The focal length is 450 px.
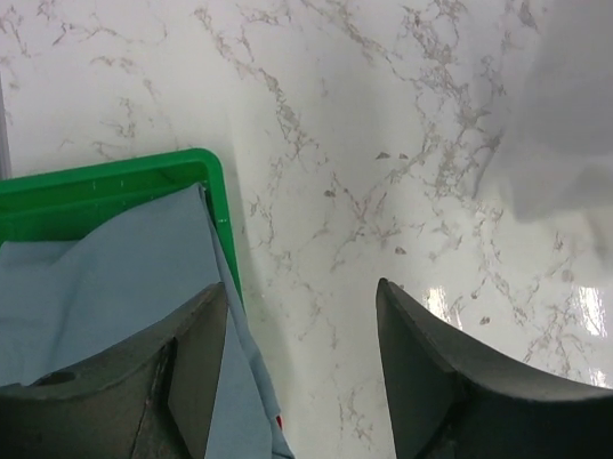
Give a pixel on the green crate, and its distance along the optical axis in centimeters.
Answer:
(104, 177), 35.5 centimeters

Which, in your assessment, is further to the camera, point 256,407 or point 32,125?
point 32,125

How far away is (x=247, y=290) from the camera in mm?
414

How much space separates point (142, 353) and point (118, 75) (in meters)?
0.404

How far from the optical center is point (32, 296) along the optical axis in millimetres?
336

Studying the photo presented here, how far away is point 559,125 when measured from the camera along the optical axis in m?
0.440

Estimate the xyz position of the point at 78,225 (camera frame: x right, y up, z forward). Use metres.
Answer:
(-0.209, 0.004, 0.406)

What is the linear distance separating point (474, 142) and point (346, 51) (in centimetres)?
15.2

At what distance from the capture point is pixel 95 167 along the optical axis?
0.353 meters

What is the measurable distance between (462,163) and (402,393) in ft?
1.189

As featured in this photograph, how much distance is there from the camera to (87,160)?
41.5 cm

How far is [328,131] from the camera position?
42.8 centimetres

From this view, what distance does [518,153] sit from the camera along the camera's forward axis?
436mm

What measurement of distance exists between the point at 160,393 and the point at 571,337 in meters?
0.451

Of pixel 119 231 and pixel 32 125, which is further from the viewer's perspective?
pixel 32 125

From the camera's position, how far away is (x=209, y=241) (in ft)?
1.098

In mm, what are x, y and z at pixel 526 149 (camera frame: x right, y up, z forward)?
(215, 79, 437)

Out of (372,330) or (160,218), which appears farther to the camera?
(372,330)
